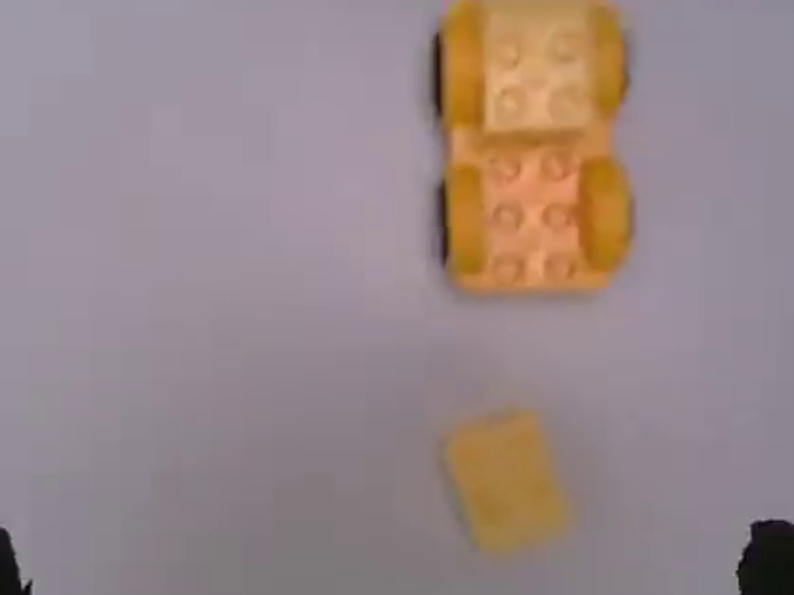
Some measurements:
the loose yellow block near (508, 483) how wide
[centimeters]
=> 3.3 centimeters.
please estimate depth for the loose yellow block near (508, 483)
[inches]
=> 9.5 inches.
